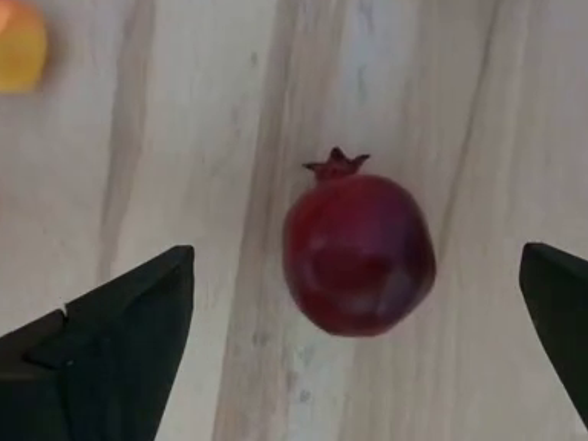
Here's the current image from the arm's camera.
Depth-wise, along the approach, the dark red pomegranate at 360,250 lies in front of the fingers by 19 mm.
